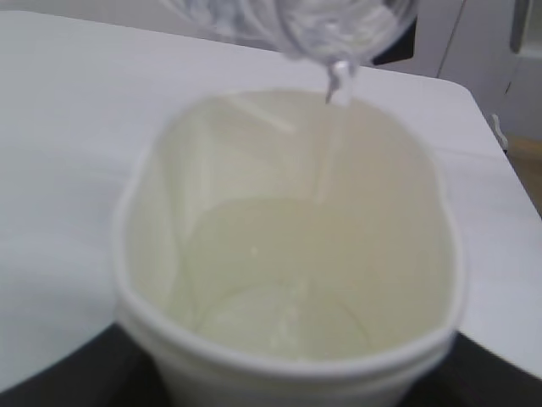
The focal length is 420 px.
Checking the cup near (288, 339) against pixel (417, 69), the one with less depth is the cup near (288, 339).
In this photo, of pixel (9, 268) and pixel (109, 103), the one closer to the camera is pixel (9, 268).
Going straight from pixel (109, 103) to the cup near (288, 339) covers 26.2 centimetres.
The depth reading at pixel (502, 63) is 124.7 centimetres.
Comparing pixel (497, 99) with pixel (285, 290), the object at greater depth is pixel (497, 99).
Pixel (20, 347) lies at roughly 16.8 centimetres from the camera.
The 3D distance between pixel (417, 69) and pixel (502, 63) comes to 25.1 centimetres.
